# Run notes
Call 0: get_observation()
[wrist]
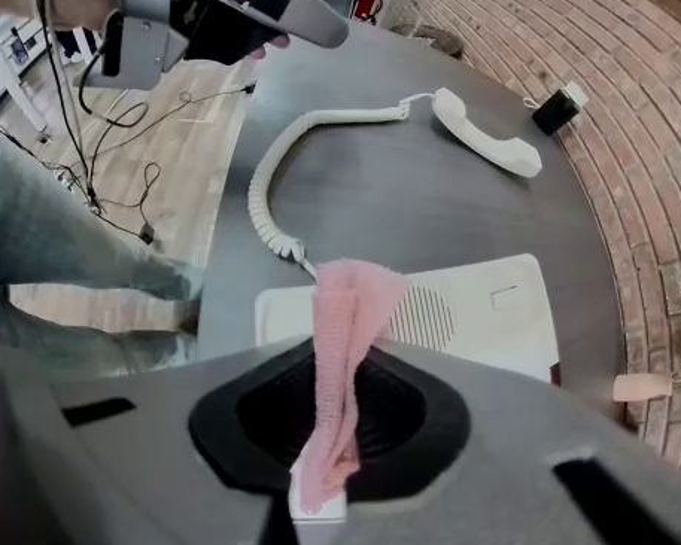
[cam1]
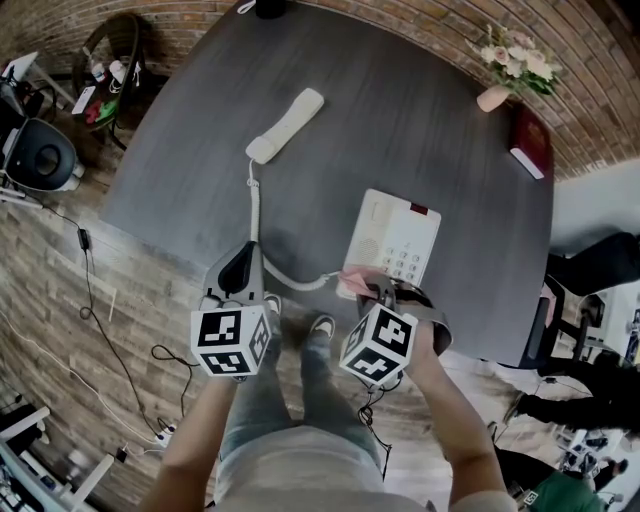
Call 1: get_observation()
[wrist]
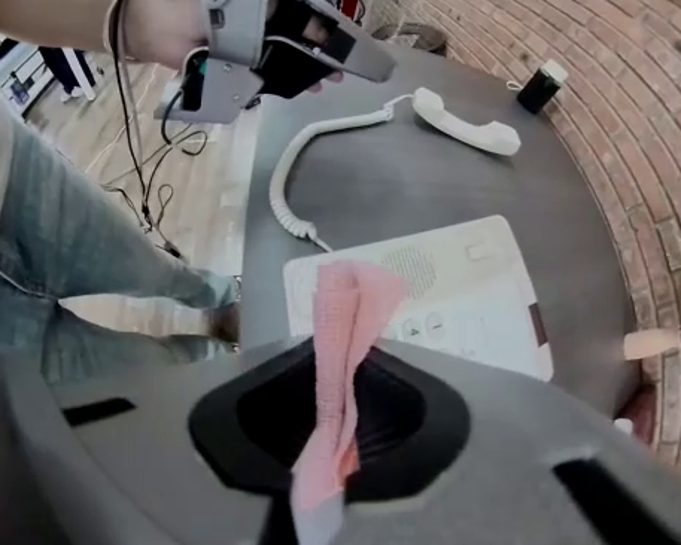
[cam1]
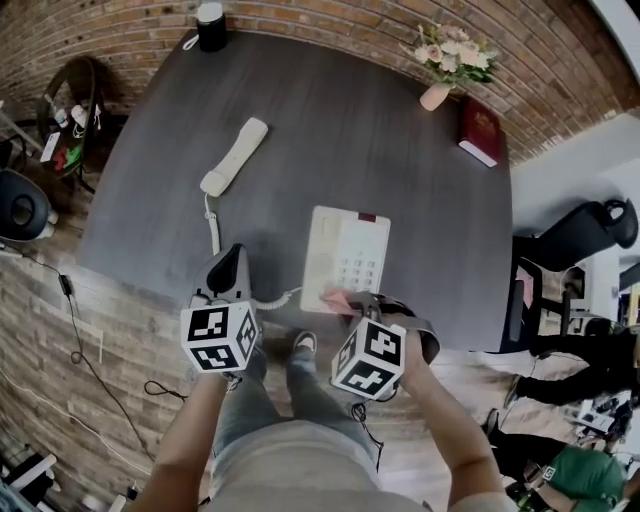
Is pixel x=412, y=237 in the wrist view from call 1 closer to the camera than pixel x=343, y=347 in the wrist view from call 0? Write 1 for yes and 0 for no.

0

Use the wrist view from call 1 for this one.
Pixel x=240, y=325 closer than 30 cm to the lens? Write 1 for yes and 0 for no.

1

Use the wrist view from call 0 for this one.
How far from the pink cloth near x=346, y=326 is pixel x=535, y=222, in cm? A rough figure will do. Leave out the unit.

36

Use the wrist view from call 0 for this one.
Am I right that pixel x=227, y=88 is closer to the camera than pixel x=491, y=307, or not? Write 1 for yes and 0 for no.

0

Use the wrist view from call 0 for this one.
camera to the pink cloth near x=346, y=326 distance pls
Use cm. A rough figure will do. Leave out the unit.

9

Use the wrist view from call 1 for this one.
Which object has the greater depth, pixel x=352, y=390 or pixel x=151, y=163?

pixel x=151, y=163

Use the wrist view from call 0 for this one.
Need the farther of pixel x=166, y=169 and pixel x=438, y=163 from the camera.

pixel x=166, y=169

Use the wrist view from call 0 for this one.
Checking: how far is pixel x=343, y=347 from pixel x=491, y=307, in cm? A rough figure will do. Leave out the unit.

11

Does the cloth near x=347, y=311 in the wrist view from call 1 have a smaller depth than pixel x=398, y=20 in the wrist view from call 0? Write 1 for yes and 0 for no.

1

